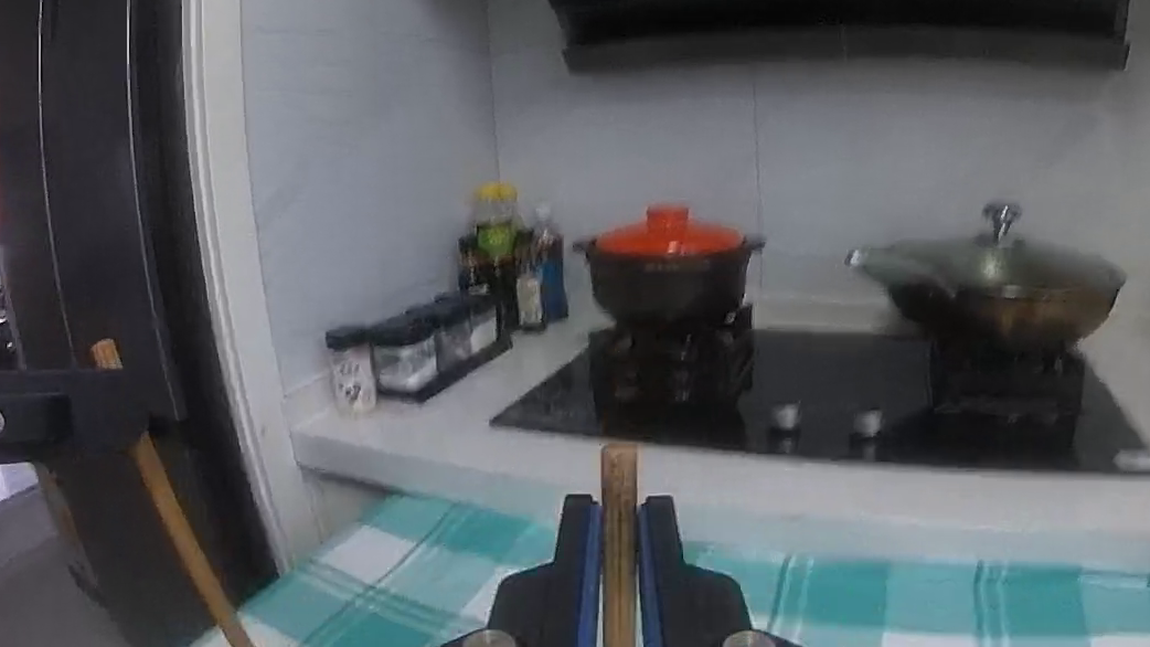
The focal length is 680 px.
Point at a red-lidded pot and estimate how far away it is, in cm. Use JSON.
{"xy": [666, 269], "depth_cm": 80.1}
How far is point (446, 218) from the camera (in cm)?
108.5
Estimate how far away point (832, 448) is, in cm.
66.3
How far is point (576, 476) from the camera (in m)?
0.654
